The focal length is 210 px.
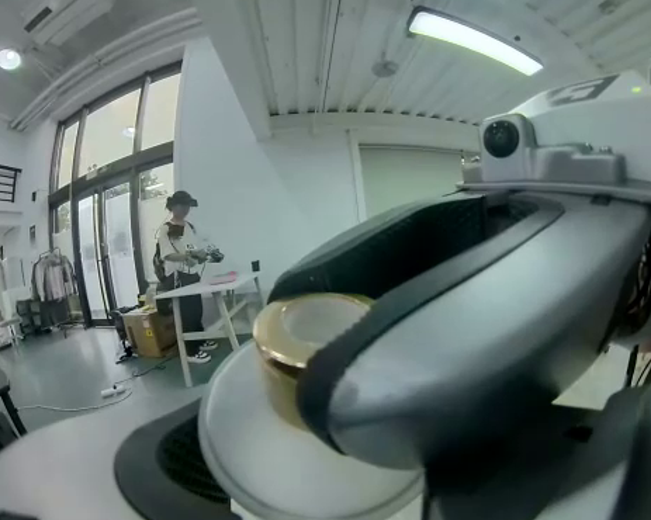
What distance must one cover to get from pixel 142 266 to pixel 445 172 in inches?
188.97

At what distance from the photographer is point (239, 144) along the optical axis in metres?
2.46

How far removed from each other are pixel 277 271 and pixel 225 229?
0.84m

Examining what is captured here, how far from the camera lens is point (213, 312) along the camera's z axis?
7.916ft

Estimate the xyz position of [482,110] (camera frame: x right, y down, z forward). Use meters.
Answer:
(2.128, -2.087, 2.221)

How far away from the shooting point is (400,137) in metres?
2.68

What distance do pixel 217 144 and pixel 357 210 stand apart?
2010mm

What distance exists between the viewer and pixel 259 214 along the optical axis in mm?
2531

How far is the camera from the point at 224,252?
250.2 centimetres

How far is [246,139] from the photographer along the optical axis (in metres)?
2.46

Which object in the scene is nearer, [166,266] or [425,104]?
[166,266]

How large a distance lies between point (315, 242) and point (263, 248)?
0.64 metres

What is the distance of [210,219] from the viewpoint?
246.6cm

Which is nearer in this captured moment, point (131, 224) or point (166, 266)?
point (166, 266)

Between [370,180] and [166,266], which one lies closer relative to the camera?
[166,266]

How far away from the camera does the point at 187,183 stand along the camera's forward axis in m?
2.41

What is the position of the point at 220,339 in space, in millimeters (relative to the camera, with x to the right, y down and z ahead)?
(-1245, 922, 2236)
